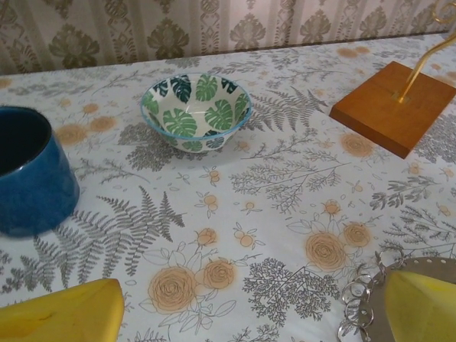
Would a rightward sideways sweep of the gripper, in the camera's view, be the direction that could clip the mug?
No.
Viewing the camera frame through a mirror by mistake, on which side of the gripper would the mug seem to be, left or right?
Right.
